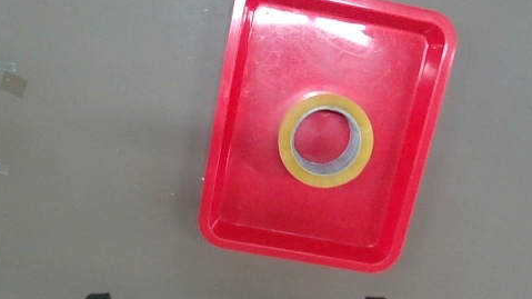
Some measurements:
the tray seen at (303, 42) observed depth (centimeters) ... 52
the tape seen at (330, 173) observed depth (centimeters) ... 53
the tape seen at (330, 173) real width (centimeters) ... 11
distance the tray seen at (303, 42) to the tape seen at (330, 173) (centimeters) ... 16
